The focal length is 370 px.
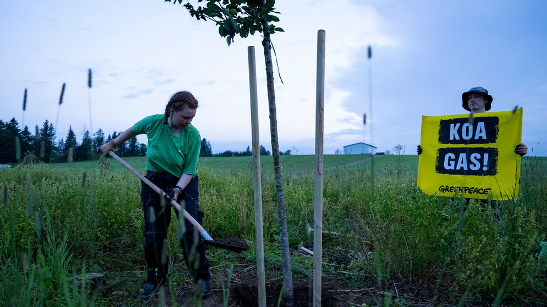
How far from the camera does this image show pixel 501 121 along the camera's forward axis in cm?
414

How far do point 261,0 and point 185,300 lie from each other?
2398mm

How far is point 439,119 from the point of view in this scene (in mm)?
4613

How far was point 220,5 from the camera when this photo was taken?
2326 mm

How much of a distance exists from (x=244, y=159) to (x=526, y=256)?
2779 cm

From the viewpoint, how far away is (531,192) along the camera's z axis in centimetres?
502

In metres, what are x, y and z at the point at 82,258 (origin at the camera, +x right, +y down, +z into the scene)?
(-1.93, 1.06, 3.71)

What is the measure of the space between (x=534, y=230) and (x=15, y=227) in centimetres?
348

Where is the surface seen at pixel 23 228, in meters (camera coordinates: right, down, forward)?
(-2.44, 0.73, 3.58)

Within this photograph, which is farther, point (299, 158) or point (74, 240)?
point (299, 158)

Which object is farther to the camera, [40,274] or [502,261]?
[502,261]

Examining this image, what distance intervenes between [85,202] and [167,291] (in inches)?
45.6

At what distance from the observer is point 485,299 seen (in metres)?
2.94

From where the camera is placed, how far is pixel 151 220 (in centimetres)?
164

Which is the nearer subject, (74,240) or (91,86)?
(91,86)

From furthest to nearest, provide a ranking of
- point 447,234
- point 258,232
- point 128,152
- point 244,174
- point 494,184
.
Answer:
point 244,174, point 128,152, point 494,184, point 447,234, point 258,232

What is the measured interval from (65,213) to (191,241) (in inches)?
64.4

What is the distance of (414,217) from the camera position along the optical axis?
2.95 metres

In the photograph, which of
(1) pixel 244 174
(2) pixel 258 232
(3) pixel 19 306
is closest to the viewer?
(3) pixel 19 306

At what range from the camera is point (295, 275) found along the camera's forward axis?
357 centimetres

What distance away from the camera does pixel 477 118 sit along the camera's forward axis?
4.27m

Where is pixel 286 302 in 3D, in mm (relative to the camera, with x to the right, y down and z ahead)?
(99, 1135, 2797)

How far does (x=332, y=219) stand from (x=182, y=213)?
12.2 feet
